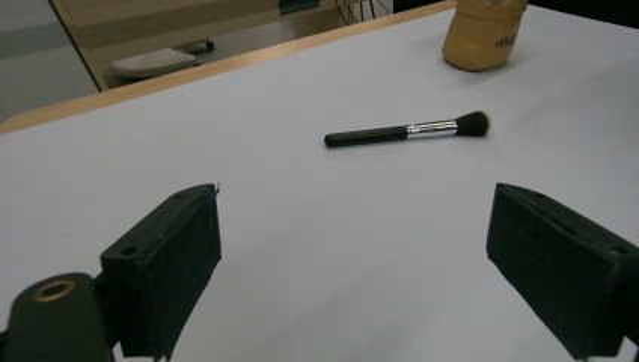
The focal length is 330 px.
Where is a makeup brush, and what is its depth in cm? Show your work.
Pixel: (470, 124)
Endpoints: (327, 135), (489, 123)
Size in the image = sqrt((489 - 327)**2 + (135 - 123)**2) = 162 px
Actual size ~ 14.4 cm
Distance from the camera = focal length * actual size / size in the image = 330 * 14.4 / 162 = 29.3 cm
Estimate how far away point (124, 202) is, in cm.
25.5
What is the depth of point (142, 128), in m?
0.333
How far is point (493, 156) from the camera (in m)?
0.277
